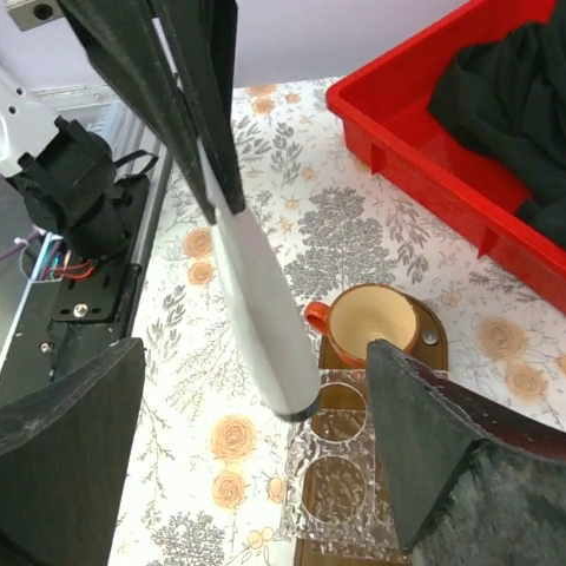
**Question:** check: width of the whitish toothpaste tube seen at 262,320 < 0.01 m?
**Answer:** no

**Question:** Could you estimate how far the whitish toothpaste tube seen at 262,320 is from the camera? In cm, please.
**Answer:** That's 17.0 cm.

